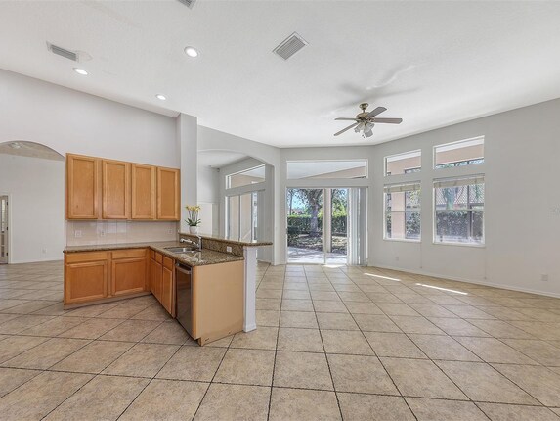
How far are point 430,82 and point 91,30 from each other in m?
4.38

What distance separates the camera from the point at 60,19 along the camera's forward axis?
2244 mm

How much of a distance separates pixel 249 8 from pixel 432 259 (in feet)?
19.3

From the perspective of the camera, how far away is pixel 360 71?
314 centimetres

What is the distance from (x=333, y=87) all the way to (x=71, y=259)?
4.53 m

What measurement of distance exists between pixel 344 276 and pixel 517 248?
318cm

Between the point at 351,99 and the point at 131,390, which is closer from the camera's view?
the point at 131,390

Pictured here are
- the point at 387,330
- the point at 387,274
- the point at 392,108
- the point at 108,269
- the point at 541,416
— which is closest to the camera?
the point at 541,416

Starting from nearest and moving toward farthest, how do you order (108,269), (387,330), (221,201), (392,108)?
(387,330) < (108,269) < (392,108) < (221,201)

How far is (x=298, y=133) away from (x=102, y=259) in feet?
14.9

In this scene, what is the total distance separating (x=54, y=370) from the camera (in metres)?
1.91

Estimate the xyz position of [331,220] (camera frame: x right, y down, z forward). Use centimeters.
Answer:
(149, 30, 668)

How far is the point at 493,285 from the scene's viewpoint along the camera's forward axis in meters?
4.62

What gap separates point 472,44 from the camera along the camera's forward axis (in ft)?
8.80

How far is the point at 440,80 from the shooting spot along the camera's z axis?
3.39 meters

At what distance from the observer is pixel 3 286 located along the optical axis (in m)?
4.08

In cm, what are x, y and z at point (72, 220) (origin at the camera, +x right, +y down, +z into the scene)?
(-332, 16, 355)

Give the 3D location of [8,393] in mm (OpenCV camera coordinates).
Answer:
(-2034, 1362, 1646)

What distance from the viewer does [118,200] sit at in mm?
3739

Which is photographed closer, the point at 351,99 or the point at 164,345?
the point at 164,345

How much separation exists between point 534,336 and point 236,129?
224 inches

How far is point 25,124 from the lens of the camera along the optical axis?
3.24 meters

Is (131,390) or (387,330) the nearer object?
(131,390)
